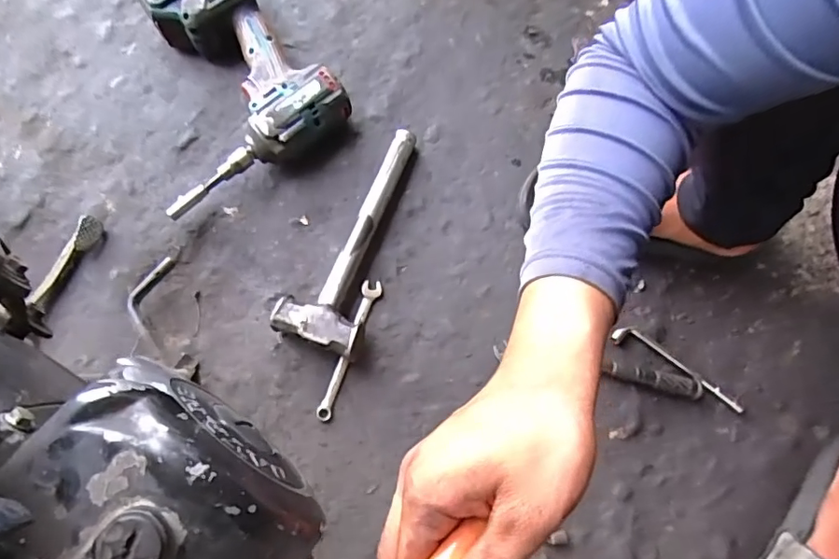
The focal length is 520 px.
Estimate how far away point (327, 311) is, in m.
0.554
